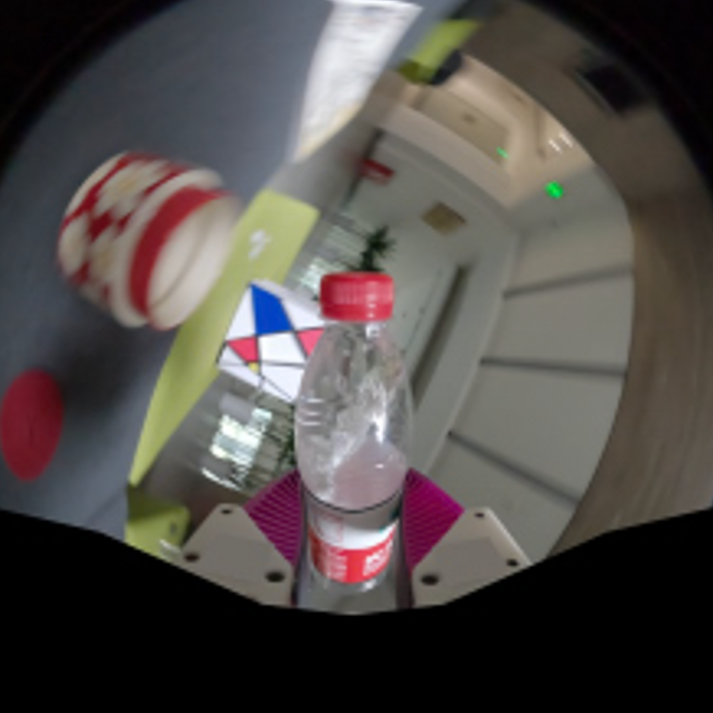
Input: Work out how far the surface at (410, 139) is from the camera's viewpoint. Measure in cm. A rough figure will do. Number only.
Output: 345
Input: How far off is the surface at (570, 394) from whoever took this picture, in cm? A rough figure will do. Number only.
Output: 233
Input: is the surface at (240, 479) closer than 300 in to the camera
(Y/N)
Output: Y
